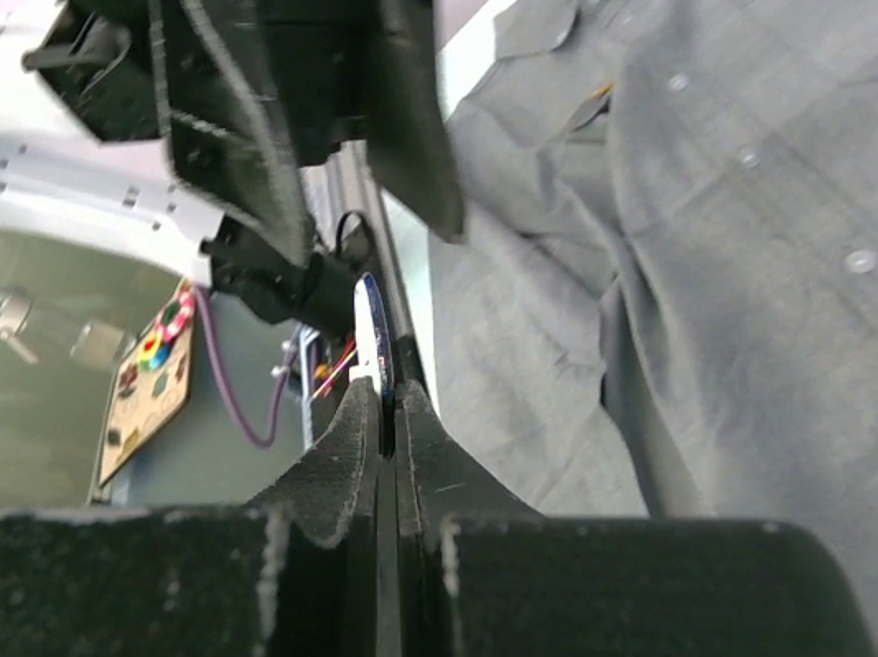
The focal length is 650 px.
how far is the garment located at (679, 290) away from the gripper tips
=> roughly 23.7 cm
